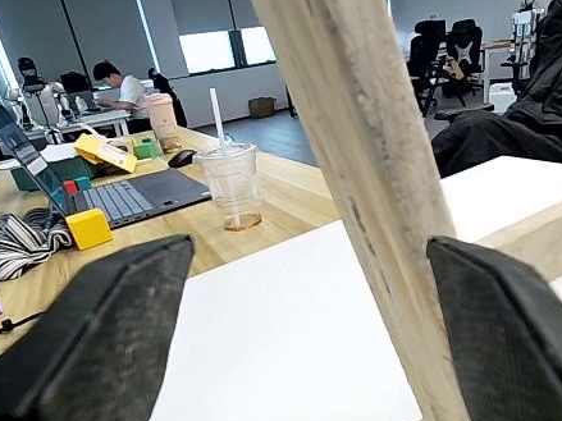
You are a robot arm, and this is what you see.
The range from the camera to point 407,213 is 10.4 cm.
The range from the camera to point 281,229 is 53.3 cm.
The range from the camera to point 384,23 is 9.5 cm.
The range from the camera to point 530,103 is 105.3 cm.
The range from the camera to point 414,142 is 10.3 cm.
The range from the camera to point 368,69 is 9.4 cm.
Measured from the camera, point 35,243 is 58.6 cm away.
Point 35,243 and point 281,229 are 36.3 cm apart.
